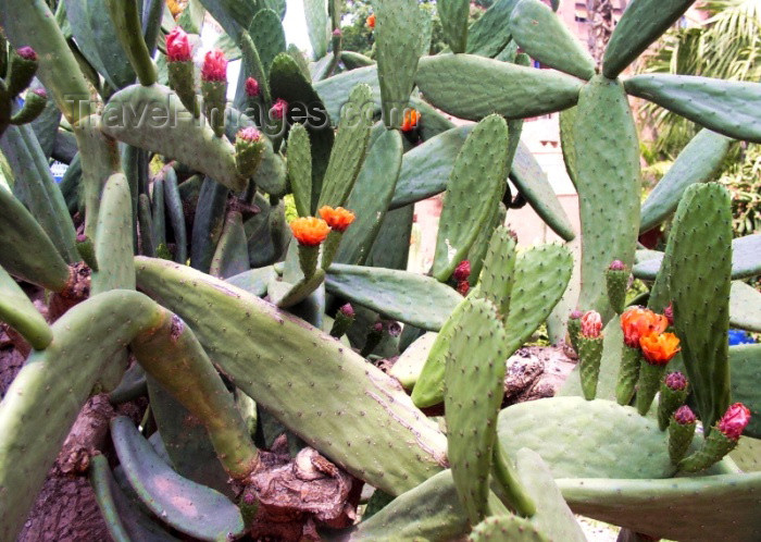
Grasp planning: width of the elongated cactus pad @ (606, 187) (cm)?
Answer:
9 centimetres.
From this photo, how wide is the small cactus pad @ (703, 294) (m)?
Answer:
0.06 metres.
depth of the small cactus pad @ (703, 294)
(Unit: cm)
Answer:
119 centimetres.
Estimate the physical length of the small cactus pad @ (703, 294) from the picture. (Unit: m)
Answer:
0.26 metres.
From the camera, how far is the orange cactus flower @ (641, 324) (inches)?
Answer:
49 inches.
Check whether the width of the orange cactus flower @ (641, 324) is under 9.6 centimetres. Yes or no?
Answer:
Yes.
